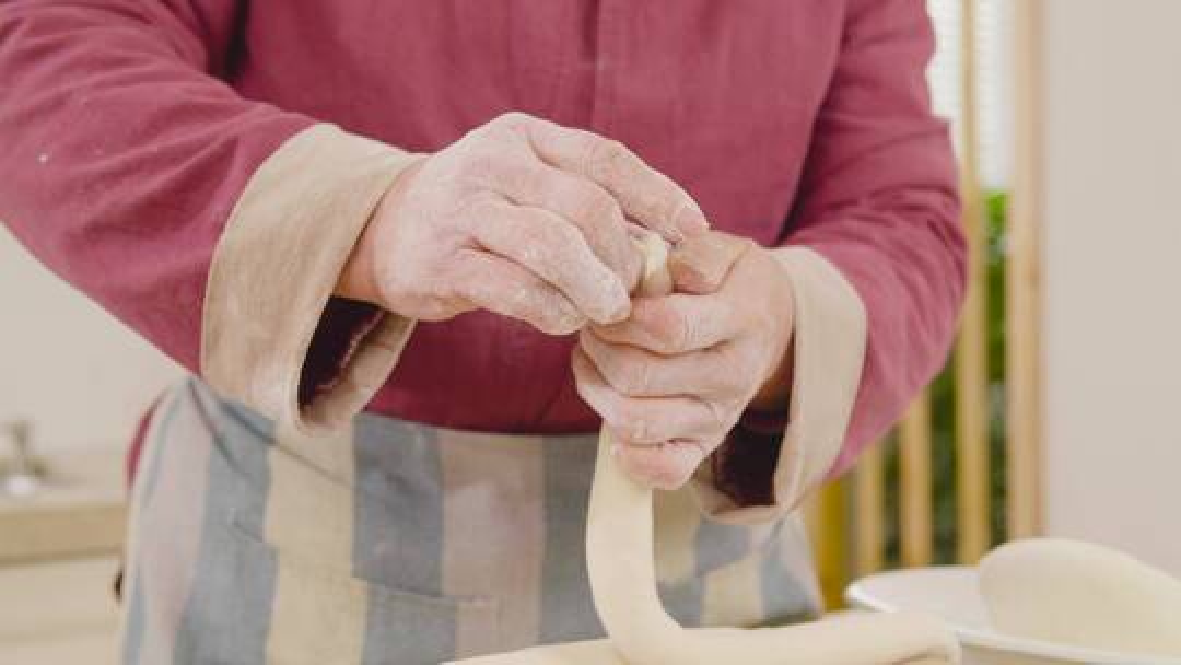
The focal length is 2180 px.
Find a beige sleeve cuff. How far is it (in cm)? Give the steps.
Position in the image: (298, 278)
Edge pixels: (272, 416), (326, 125)
Apparent size = sqrt((326 - 272)**2 + (416 - 125)**2) = 296 px
Real size ~ 12.0 cm
Depth = focal length * real size / apparent size = 2180 * 12.0 / 296 = 88.4 cm
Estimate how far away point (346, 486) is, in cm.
107.8
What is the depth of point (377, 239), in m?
0.862
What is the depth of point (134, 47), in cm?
97.0
